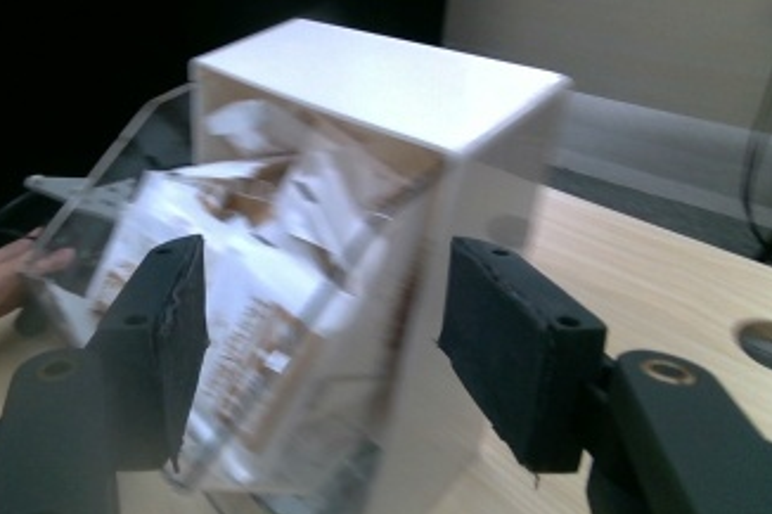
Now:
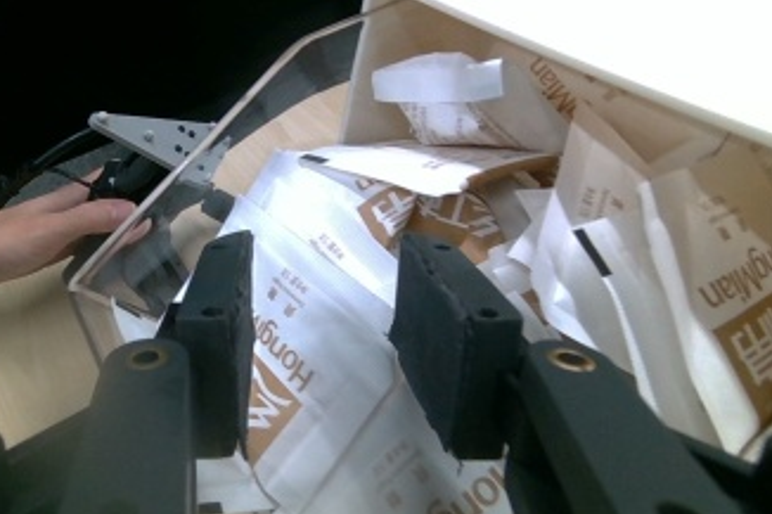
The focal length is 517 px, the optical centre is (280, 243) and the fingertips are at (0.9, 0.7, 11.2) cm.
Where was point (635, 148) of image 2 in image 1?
[350, 139]
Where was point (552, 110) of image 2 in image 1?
[301, 124]
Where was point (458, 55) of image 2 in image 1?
[248, 103]
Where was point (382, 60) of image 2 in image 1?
[209, 110]
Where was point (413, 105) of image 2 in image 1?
[231, 134]
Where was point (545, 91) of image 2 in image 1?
[296, 114]
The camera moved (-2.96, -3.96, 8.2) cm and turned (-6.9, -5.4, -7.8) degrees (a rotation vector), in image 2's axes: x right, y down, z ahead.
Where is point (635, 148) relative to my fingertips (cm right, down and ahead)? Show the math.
Match in image 1: (350, 139)
Lens distortion: small
With the camera's turn undone = (350, 139) rotated by (6.9, 5.4, 7.8) degrees = (422, 84)
Shift in x = 422 - 635 = -213 px
Pixels from centre = 422 - 280 = 142 px
Depth = (focal length * move right - pixels from centre * move ahead) / shift = (517 * (-2.96) - 142 * 8.2) / (-213) = (-1530.32 - 1164.4) / (-213) = -2694.72 / (-213) = 12.7 cm
Right of the camera ~ 8.9 cm
Down from the camera ~ -2.4 cm
From the fingertips = (right, down, depth) - fingertips = (8.9, -2.4, 12.7) - (0.9, 0.7, 11.2) = (8.0, -3.1, 1.5) cm
Between the fingers? no
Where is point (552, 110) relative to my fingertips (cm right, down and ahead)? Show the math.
Match in image 1: (301, 124)
Lens distortion: small
With the camera's turn undone = (301, 124) rotated by (6.9, 5.4, 7.8) degrees = (373, 62)
Shift in x = 373 - 552 = -179 px
Pixels from centre = 373 - 280 = 93 px
Depth = (focal length * move right - pixels from centre * move ahead) / shift = (517 * (-2.96) - 93 * 8.2) / (-179) = (-1530.32 - 762.6) / (-179) = -2292.92 / (-179) = 12.8 cm
Right of the camera = (x - centre x) * depth / focal length = (552 - 280) * 12.8 / 517 = 6.7 cm
Down from the camera = (y - centre y) * depth / focal length = (110 - 243) * 12.8 / 517 = -3.3 cm
From the fingertips = (right, down, depth) - fingertips = (6.7, -3.3, 12.8) - (0.9, 0.7, 11.2) = (5.8, -4.0, 1.6) cm
Between the fingers? no
